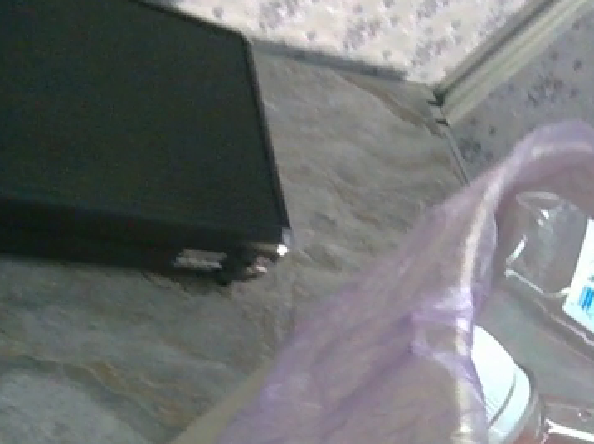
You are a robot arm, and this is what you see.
depth to pixel (578,169): 22.3cm.
depth to pixel (573,219): 18.3cm.
depth to pixel (455,65): 84.6cm.
